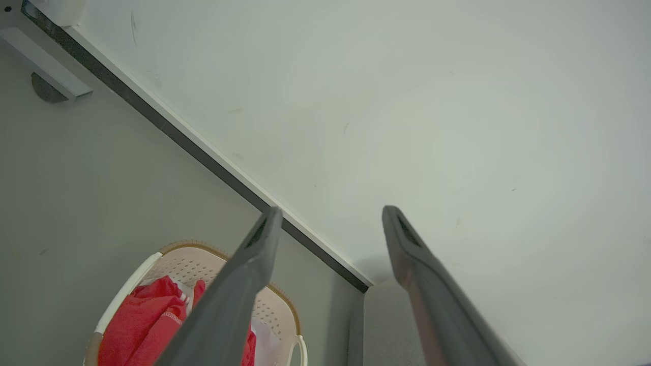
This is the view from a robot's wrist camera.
Depth order question: does the spot at (122, 347) come after the spot at (61, 284) going away from the camera?
nope

Depth order question: does the spot at (86, 112) come after the basket at (213, 259) going away from the camera?
yep

Depth order question: does the spot at (187, 288) come after the spot at (425, 175) going away from the camera?
nope

Depth order question: does the spot at (139, 315) come after the spot at (194, 223) going away from the camera?
nope

Tell me the distance between the spot at (425, 175) and the spot at (187, 288). Measure in cm. Answer in a sentence.
They're about 58.5cm apart.

distance from the basket at (213, 259) to the spot at (61, 284), in cm? Tell me briefly.
About 22.4cm.

